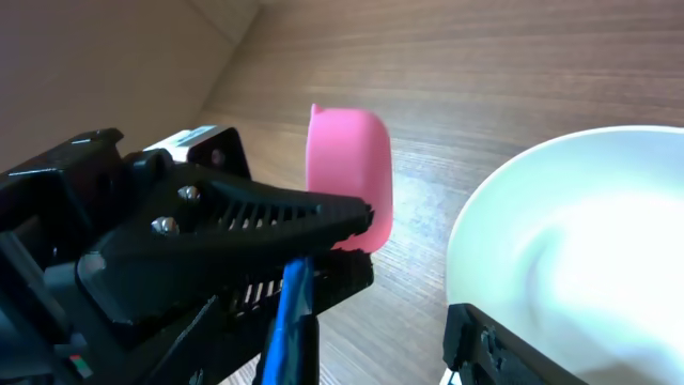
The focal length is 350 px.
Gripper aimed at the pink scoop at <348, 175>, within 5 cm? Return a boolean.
true
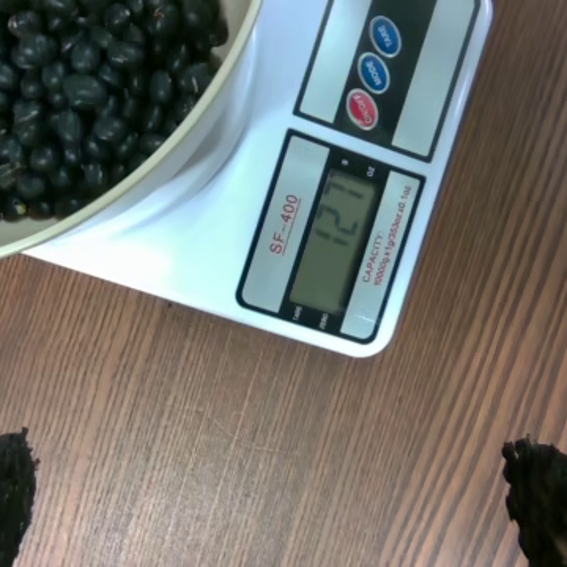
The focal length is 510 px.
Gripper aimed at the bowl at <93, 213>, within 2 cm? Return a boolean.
false
